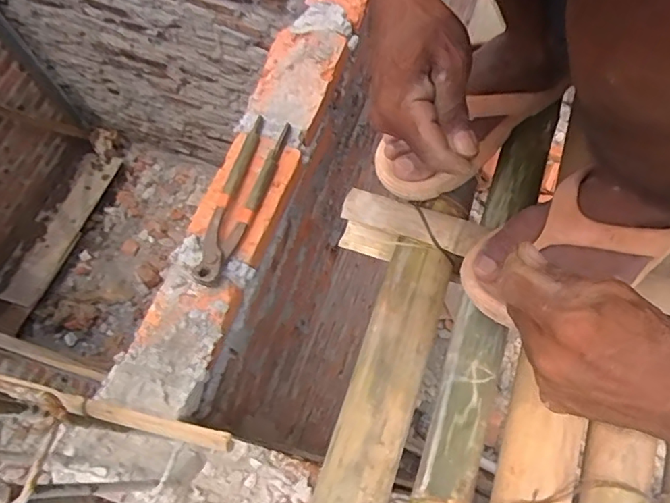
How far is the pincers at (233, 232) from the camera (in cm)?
59.8
